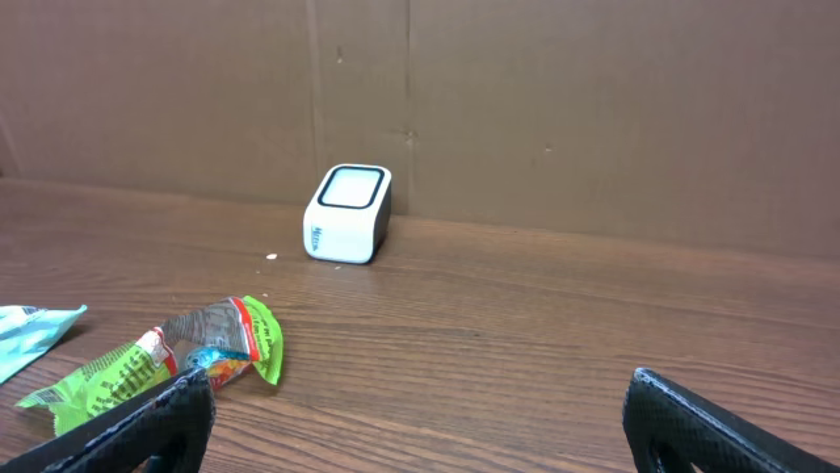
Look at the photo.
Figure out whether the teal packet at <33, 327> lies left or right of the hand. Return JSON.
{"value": "left"}
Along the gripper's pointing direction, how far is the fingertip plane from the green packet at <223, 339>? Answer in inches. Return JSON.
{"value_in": 7.7}
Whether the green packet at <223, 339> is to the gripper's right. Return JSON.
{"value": false}
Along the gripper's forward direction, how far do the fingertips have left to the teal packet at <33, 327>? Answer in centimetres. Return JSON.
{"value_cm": 22.7}
